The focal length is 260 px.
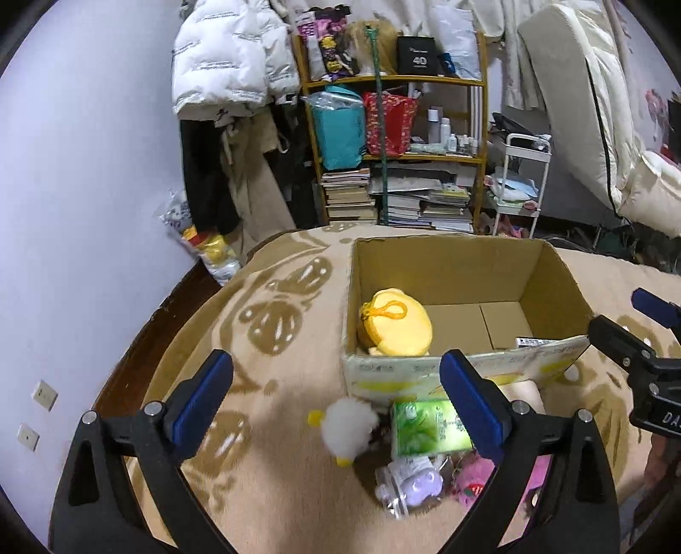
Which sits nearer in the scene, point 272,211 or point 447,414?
point 447,414

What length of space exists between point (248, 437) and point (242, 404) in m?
0.048

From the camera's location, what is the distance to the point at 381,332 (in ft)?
0.840

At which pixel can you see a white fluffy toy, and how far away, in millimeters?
(347, 428), 197 millimeters

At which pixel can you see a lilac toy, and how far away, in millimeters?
(411,486), 176 millimeters

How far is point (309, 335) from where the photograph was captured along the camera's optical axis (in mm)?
341

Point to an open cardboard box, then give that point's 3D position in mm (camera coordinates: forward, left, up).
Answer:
(460, 260), at (282, -144, 21)

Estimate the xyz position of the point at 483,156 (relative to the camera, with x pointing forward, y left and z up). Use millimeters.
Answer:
(845, -582, 485)

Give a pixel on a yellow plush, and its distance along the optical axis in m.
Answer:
[396, 324], 0.261 m

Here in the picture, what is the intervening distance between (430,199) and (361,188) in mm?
296

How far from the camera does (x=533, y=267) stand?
0.896 ft

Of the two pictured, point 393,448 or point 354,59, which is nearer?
point 393,448

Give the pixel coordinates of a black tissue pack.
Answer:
(539,342)

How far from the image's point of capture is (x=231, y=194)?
938mm

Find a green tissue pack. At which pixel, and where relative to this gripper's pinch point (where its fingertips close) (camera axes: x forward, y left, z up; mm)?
[426, 426], offset (68, -80, -98)

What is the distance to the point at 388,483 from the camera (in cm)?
18.4

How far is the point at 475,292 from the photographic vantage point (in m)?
0.314

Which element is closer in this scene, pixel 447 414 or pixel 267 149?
pixel 447 414

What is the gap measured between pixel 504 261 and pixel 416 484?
10.44 inches

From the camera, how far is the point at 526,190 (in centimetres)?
78.4

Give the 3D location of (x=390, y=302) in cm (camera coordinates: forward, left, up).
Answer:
(27.8, -5.7, -2.6)

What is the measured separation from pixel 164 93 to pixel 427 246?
4.047 feet

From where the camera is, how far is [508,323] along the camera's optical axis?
0.296m
